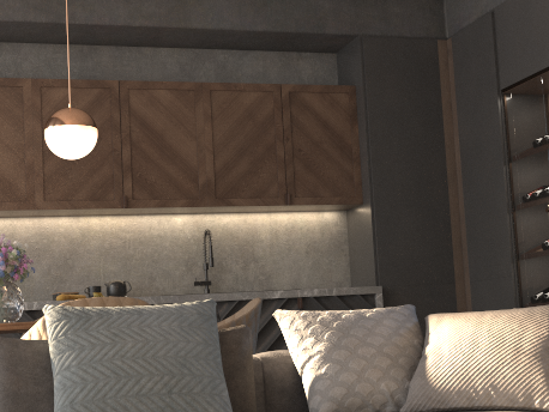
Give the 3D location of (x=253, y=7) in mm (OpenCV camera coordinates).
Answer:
(-142, -1370, 7349)

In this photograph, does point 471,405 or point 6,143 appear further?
point 6,143

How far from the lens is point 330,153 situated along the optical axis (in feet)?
24.7

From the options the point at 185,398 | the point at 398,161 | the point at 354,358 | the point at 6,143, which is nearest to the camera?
the point at 185,398

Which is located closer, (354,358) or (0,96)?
(354,358)

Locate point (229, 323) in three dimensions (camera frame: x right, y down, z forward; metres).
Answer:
(-0.20, 0.52, 4.68)

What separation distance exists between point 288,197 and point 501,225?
148cm

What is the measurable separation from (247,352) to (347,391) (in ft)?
1.10

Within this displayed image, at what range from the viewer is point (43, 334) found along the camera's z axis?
401 cm

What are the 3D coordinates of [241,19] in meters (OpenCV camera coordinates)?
(-0.22, -1.28, 7.31)

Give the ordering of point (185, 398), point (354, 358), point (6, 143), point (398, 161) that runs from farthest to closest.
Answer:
point (398, 161)
point (6, 143)
point (354, 358)
point (185, 398)

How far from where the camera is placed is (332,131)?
7544 mm

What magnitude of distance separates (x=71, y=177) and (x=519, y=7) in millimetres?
3104

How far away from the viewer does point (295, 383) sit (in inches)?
136

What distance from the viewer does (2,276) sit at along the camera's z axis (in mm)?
4642

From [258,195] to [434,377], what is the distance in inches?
164

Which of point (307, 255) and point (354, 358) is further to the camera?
point (307, 255)

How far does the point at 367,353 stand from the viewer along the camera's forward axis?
11.0 feet

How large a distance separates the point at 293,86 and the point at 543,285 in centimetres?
226

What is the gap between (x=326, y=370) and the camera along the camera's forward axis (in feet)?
10.8

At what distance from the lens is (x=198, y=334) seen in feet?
10.4

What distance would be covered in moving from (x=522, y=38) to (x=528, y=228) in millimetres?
1214

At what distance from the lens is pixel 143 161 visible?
7.13 meters
